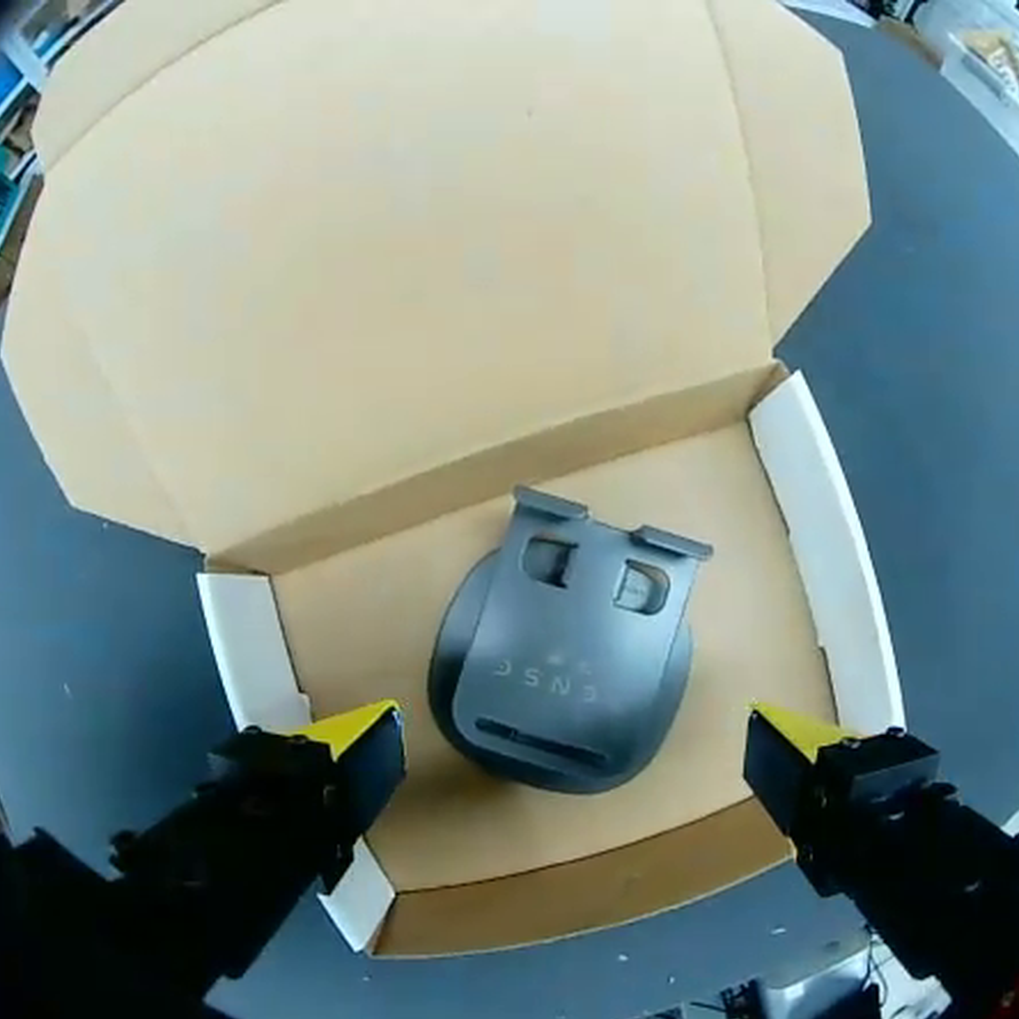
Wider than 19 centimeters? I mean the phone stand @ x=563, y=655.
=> no
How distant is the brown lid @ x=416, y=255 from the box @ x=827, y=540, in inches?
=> 5 inches
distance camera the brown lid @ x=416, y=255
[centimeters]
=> 9 centimeters
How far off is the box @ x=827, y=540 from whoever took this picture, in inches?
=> 5 inches
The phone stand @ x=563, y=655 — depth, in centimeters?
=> 13 centimeters
